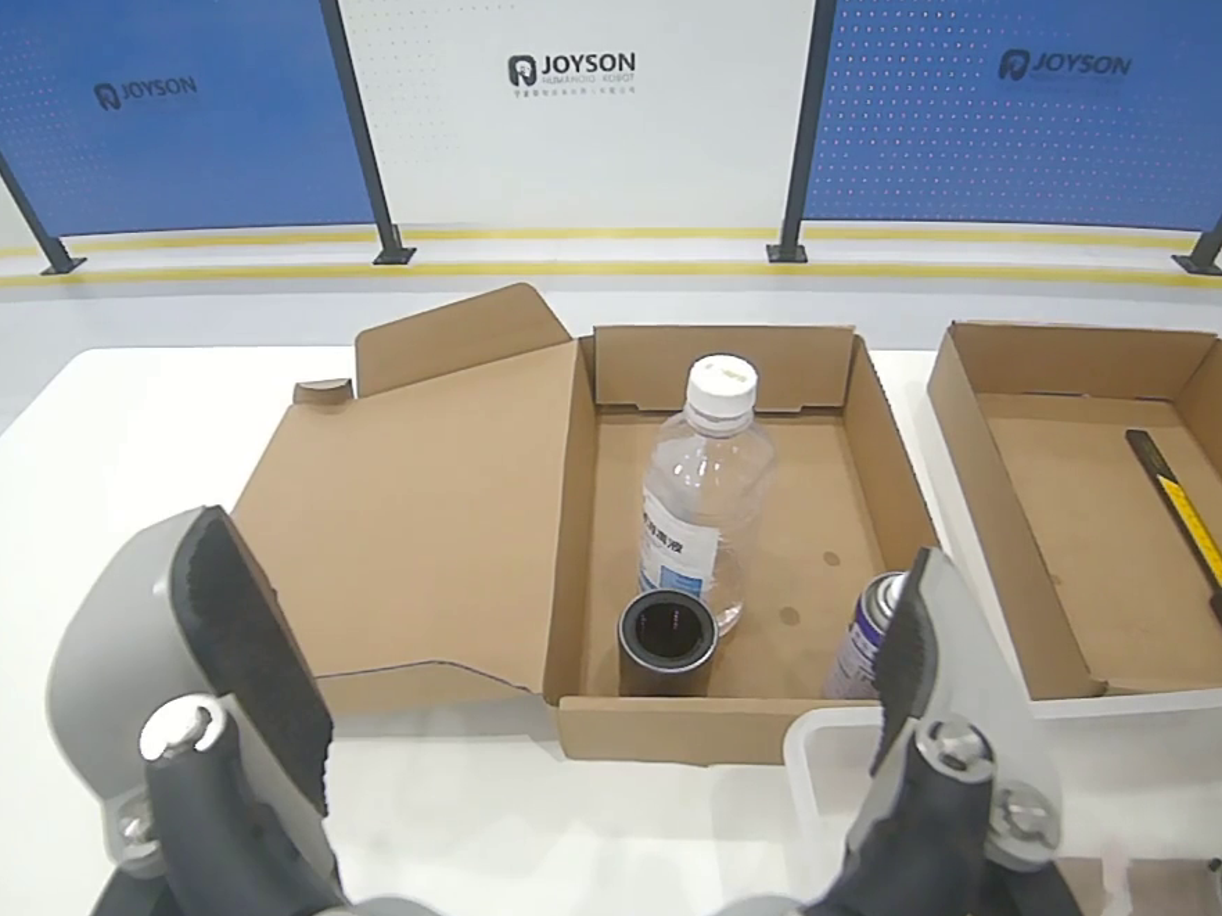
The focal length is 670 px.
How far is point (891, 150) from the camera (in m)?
2.104
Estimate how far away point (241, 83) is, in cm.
215.8
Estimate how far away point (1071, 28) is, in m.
1.781
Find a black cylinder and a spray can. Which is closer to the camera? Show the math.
Black cylinder: pixel (665, 645), depth ≈ 35.1 cm
Spray can: pixel (862, 628), depth ≈ 31.6 cm
Compare the depths: 31.6 < 35.1
Closer to the camera: spray can
